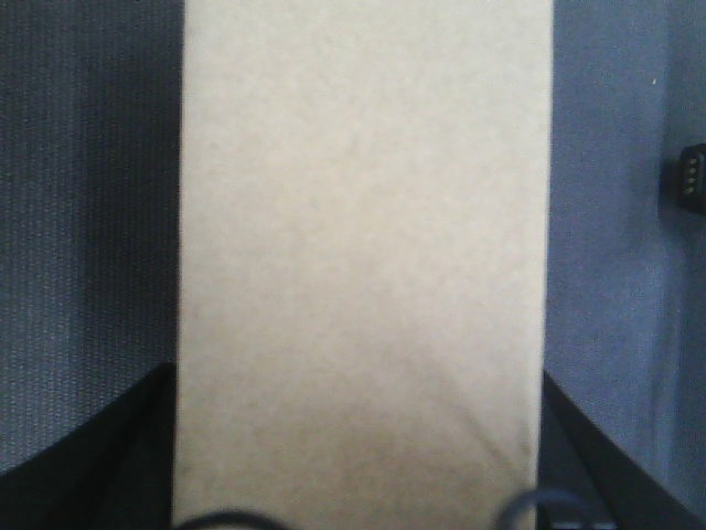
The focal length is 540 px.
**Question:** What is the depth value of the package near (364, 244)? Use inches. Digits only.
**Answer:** 2.9

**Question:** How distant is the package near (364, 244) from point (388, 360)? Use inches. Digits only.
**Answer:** 0.6

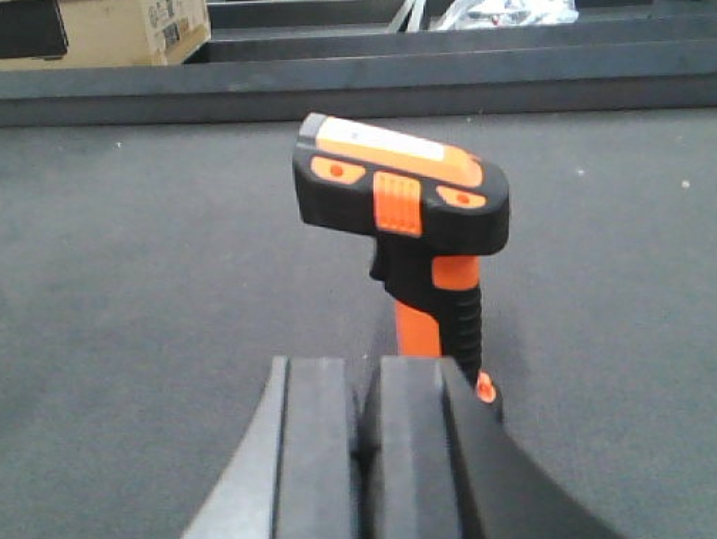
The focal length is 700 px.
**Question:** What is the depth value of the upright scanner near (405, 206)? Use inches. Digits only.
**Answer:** 12.6

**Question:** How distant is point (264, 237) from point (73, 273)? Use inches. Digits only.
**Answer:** 6.6

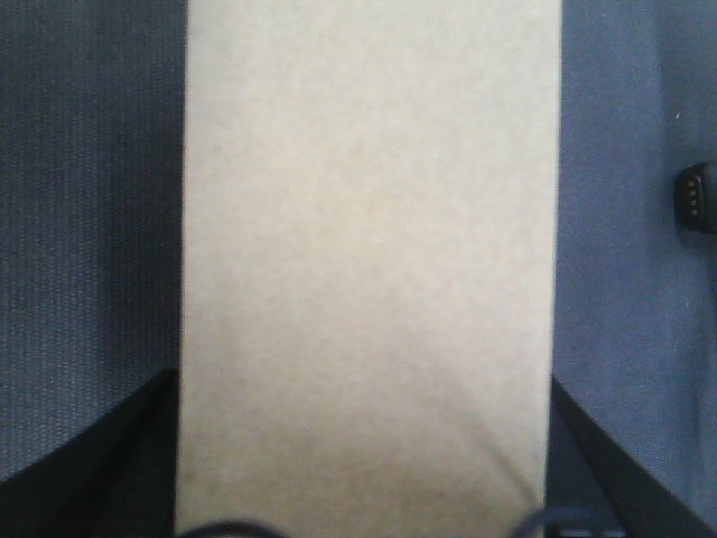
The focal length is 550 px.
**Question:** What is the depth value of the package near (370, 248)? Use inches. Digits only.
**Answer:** 3.0

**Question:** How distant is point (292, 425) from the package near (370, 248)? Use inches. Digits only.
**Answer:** 1.0

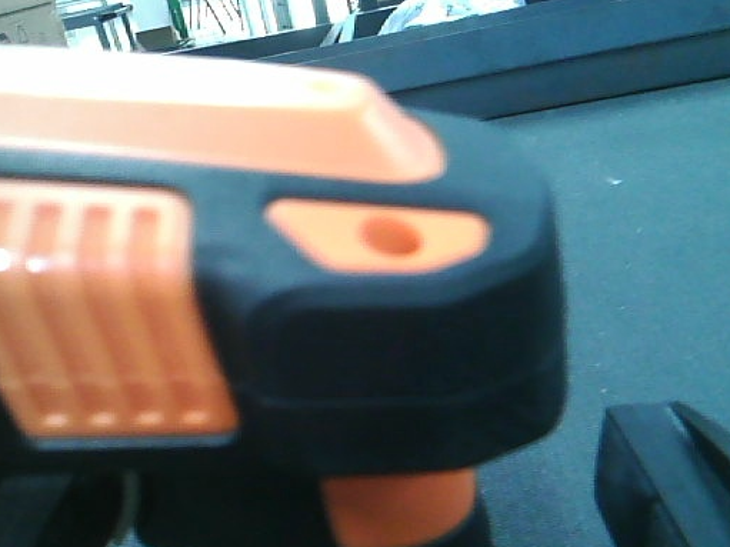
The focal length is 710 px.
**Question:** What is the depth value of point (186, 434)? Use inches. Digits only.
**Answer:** 2.6

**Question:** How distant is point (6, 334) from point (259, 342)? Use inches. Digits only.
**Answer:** 0.8

